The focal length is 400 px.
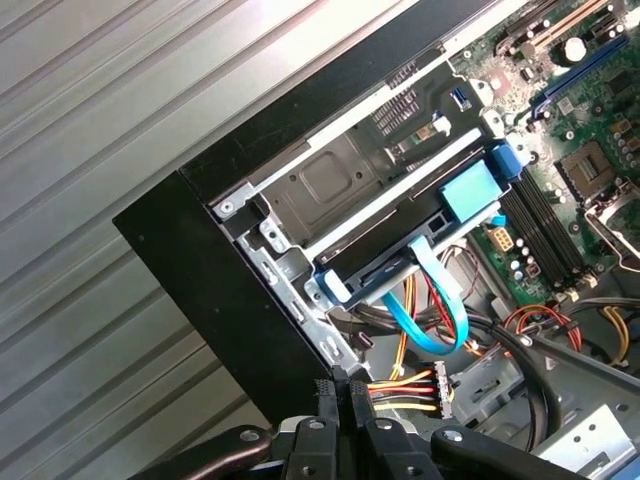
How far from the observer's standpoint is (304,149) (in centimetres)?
17.4

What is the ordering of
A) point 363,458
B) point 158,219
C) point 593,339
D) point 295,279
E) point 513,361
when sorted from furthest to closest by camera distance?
point 593,339 → point 513,361 → point 295,279 → point 158,219 → point 363,458

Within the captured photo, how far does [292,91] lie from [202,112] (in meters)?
0.19

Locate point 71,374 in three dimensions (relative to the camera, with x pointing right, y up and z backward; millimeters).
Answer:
(-211, -109, -331)

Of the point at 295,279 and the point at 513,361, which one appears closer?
the point at 295,279

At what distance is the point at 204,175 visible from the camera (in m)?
0.17

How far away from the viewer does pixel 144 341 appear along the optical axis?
0.34 m

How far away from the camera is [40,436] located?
332 mm

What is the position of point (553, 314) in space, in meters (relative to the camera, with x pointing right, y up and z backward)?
(0.192, -0.057, -0.323)

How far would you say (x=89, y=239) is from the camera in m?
0.33

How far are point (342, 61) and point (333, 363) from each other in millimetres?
133

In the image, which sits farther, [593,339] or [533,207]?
[593,339]

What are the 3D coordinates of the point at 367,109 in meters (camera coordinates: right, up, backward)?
(0.021, 0.061, -0.177)

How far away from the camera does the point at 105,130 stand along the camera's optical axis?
32.4 centimetres

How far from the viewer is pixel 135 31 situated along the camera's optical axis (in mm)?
321

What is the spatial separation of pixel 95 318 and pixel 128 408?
0.08 m

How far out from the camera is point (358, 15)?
34.0 centimetres

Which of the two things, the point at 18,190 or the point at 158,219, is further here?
the point at 18,190

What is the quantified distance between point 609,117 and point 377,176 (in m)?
0.21

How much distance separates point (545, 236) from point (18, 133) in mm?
449

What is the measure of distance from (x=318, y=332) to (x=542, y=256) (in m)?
0.25

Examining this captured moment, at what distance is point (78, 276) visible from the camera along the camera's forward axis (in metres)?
0.33

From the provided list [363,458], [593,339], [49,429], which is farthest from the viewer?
[593,339]
